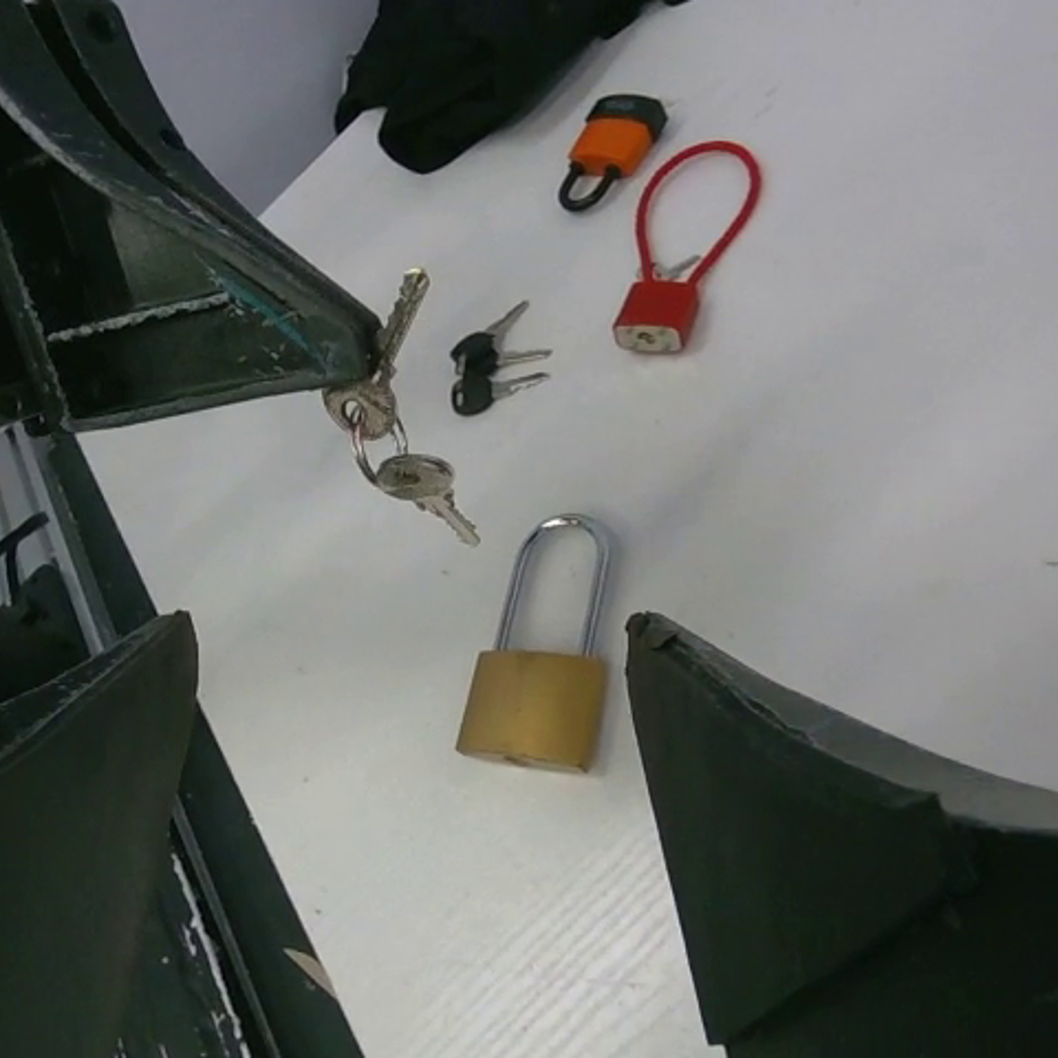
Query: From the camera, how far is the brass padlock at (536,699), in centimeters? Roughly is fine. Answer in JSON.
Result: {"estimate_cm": 34}
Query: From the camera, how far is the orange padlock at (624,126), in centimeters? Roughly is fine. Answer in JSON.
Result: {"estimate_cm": 48}
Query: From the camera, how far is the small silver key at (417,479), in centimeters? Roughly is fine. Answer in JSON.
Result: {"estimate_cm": 20}
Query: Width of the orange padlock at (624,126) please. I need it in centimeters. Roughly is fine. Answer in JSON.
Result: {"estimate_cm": 4}
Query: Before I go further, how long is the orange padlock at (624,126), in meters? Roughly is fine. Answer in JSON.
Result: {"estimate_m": 0.07}
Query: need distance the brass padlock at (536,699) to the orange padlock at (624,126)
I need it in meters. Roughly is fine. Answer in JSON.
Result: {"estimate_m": 0.33}
